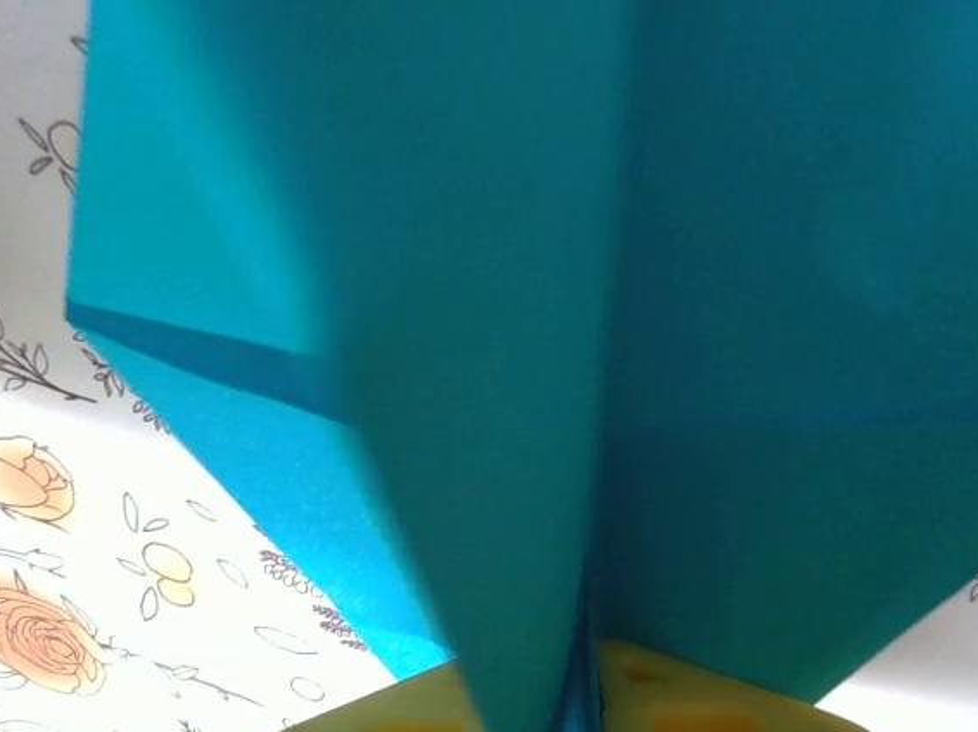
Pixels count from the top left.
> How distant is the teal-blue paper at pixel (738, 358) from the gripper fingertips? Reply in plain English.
Straight-line range from the fingertips to the teal-blue paper at pixel (738, 358): 2.0 inches.
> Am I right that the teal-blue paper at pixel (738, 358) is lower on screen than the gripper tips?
No.
